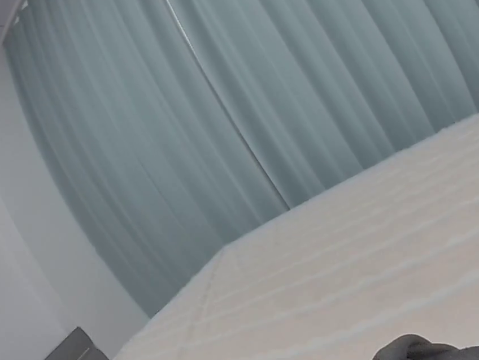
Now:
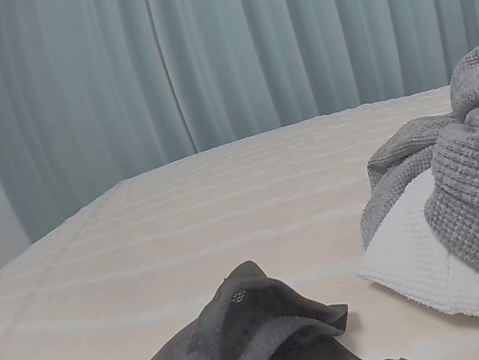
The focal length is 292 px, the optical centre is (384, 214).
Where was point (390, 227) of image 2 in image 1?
out of view
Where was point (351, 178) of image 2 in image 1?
[478, 225]
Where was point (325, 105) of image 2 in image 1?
[398, 138]
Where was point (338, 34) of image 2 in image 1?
[395, 66]
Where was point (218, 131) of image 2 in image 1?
[302, 181]
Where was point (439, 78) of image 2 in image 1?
out of view
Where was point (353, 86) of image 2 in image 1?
[422, 113]
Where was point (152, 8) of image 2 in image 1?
[214, 84]
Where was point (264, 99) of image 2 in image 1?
[341, 145]
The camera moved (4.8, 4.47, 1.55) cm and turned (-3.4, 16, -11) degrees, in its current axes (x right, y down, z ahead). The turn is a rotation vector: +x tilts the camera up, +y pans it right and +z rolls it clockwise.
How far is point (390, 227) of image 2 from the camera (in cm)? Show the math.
In image 1: out of view, so can't triangulate
Depth by eye: about 14.8 cm
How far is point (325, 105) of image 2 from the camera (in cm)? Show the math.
In image 1: (398, 138)
Lens distortion: too large to triangulate
Depth by eye: about 117.9 cm
